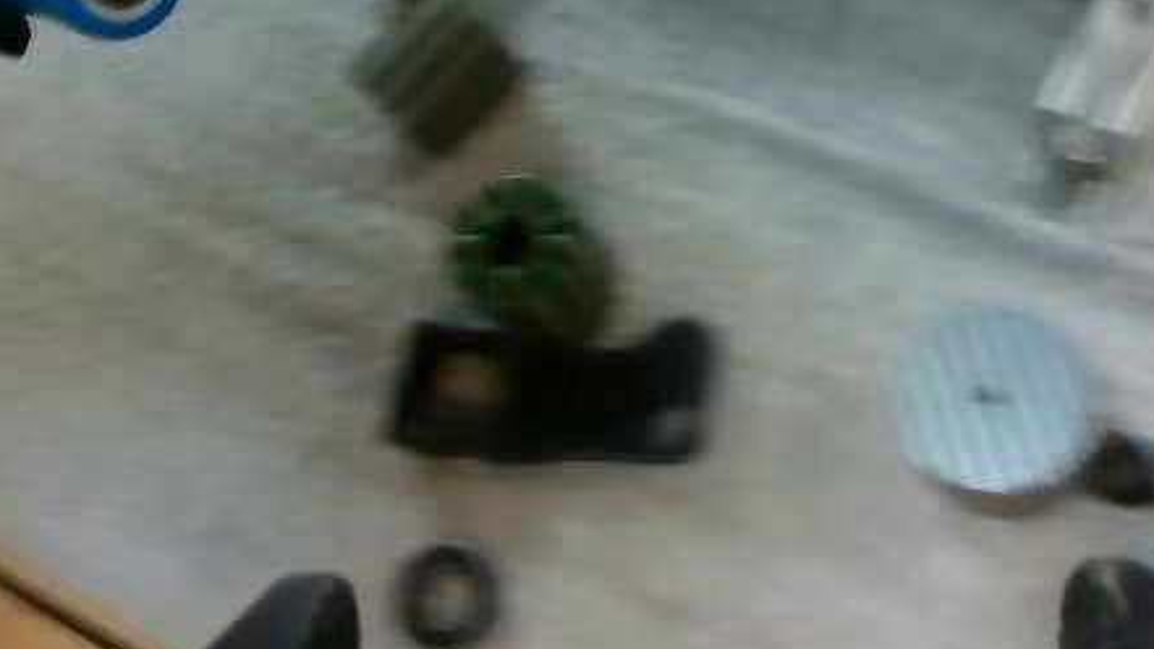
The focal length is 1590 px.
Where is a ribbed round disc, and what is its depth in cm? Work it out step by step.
Location: (998, 412)
Endpoints: (914, 351), (1085, 462)
Apparent size = sqrt((1085 - 914)^2 + (462 - 351)^2) = 204 px
Real size: about 5.0 cm
Distance = focal length * real size / apparent size = 1590 * 5.0 / 204 = 39.0 cm
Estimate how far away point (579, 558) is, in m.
0.45
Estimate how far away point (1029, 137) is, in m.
0.45
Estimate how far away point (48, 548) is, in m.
0.50
